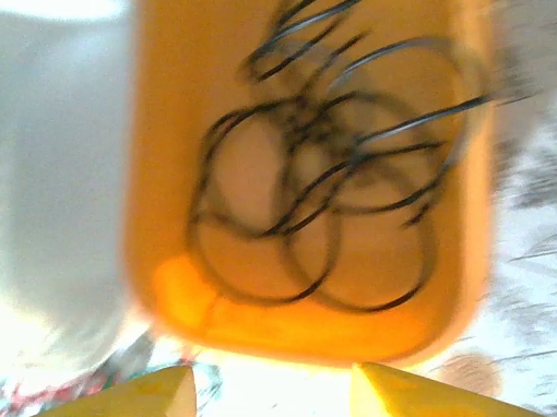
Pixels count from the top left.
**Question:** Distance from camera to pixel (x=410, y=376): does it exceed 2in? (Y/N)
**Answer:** Y.

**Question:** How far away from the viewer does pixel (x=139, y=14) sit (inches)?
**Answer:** 8.6in.

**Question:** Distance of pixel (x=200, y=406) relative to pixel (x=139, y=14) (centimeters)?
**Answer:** 22.5cm.

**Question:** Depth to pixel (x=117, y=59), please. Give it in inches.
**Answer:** 11.6in.

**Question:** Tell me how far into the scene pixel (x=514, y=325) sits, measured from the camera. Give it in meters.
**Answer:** 0.218m.

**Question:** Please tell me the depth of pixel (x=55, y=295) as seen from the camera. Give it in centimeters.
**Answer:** 28.8cm.

